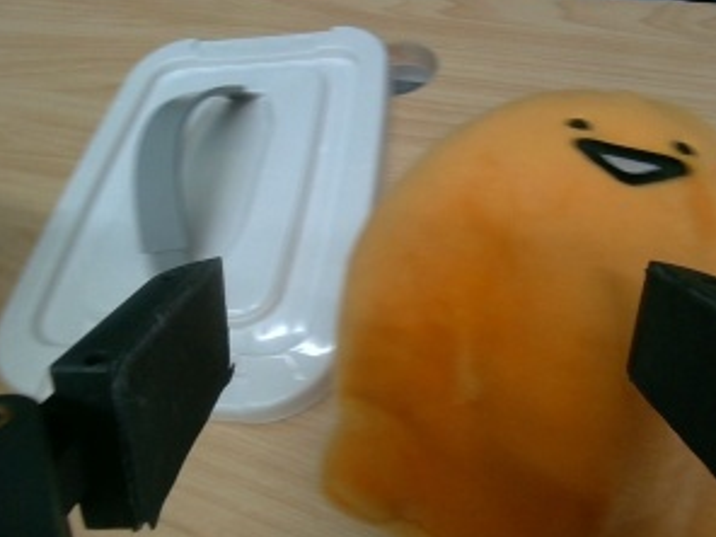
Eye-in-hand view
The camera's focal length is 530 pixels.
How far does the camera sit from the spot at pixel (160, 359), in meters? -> Maybe 0.075 meters.
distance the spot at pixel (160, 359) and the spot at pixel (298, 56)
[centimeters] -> Close to 28.4 centimeters.
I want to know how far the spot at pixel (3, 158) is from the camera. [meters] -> 0.331 meters, roughly.
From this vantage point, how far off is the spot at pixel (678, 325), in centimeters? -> 8.4 centimeters or so.
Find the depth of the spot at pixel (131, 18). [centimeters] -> 39.6 centimeters or so.
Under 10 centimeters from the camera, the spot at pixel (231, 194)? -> No
